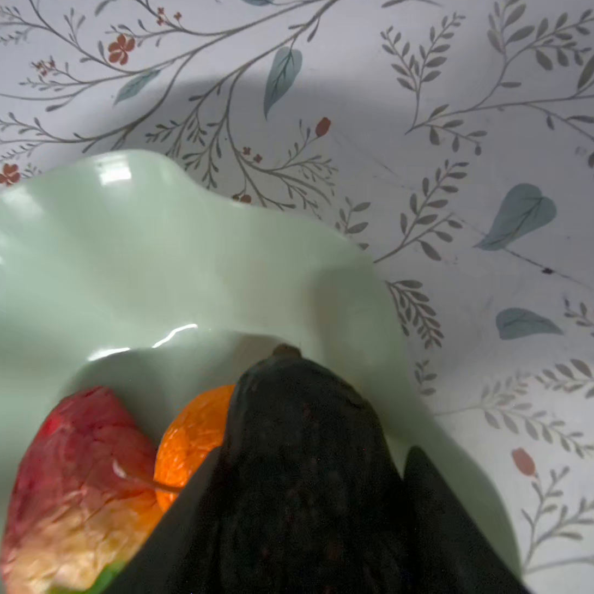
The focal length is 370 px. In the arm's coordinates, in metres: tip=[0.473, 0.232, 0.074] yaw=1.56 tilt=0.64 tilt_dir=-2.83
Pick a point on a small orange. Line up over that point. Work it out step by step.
Small orange: pixel (193, 436)
Going straight down, the gripper lands at: (316, 468)
Gap right in the image ≈ -0.049 m
Gap up in the image ≈ -0.003 m
Image right, in the arm's axes = (cos(yaw), sin(yaw)) = (cos(1.56), sin(1.56)) = (0.011, 1.000)
Image up, in the arm's axes = (-sin(yaw), cos(yaw)) = (-1.000, 0.011)
Move = gap right * image right + gap up * image up = -0.049 * (0.011, 1.000) + (-0.003) * (-1.000, 0.011) = (0.002, -0.049) m
New position = tip + move = (0.473, 0.232) + (0.002, -0.049) = (0.475, 0.183) m
Distance to move = sqrt(0.002^2 + (-0.049)^2) = 0.049 m
Lined up to begin with (within 0.02 m)? 0.049 >= 0.02, so no
